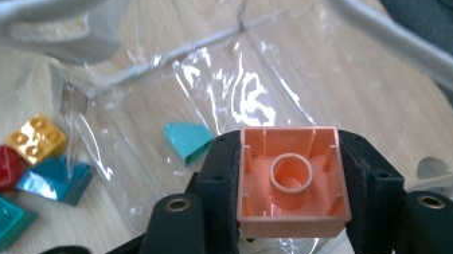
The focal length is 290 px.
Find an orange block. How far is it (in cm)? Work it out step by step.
Position in the image: (36, 141)
Edge pixels: (23, 127), (53, 156)
Span in the image = √((53 − 23)² + (156 − 127)²) = 42 px
True span ≈ 3.1 cm
Distance = focal length × true span ÷ span in the image = 290 × 3.1 ÷ 42 = 21.4 cm
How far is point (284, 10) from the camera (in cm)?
35.3
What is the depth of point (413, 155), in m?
0.329
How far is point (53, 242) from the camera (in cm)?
22.0
